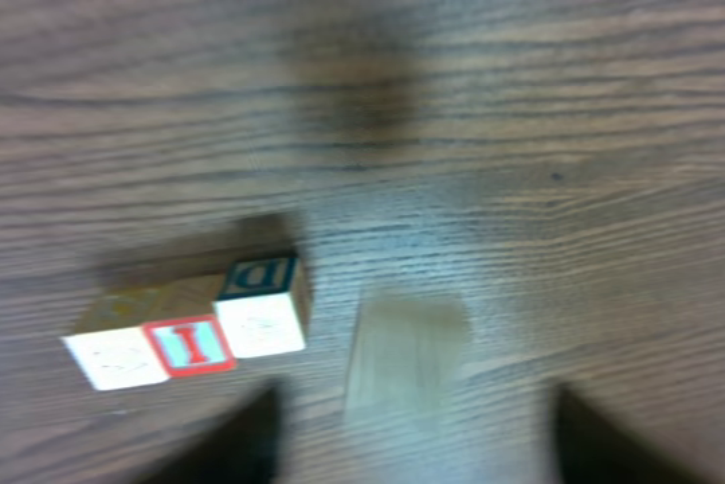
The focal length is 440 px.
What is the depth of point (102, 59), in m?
0.149
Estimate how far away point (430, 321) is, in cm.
22.0
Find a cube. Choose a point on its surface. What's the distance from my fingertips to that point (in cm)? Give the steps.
Where the fingertips would meet: pixel (414, 400), depth ≈ 9.5 cm
Cube: pixel (265, 296), depth ≈ 16.8 cm
Ahead = object depth - fingertip depth = 16.8 - 9.5 = 7.3 cm
Right of the fingertips ≈ -5.8 cm
Down from the fingertips ≈ -1.3 cm
Distance = √(ahead² + right² + down²) = √(7.3² + (-5.8)² + (-1.3)²) = 9.4 cm
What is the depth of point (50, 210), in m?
0.173
